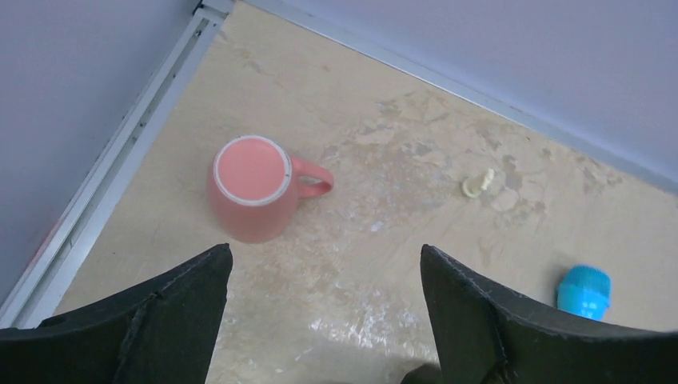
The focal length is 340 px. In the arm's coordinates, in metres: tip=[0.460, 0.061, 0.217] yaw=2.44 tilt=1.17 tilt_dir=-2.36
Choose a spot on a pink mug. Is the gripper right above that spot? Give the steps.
Pink mug: at (257, 188)
Going straight down, the gripper lands at: (289, 284)
Gap right in the picture ≈ -0.035 m
Gap up in the picture ≈ 0.061 m
Picture right, in the arm's axes = (cos(yaw), sin(yaw)) = (cos(2.44), sin(2.44)) = (-0.764, 0.645)
Picture up, in the arm's axes = (-sin(yaw), cos(yaw)) = (-0.645, -0.764)
Move = gap right × picture right + gap up × picture up = -0.035 × (-0.764, 0.645) + 0.061 × (-0.645, -0.764) = (-0.013, -0.069) m
Goal = tip + move = (0.460, 0.061) + (-0.013, -0.069) = (0.447, -0.008) m
Length of the move = √((-0.013)² + (-0.069)²) = 0.070 m
Lined up (within 0.02 m)? 0.070 ≥ 0.02, so no
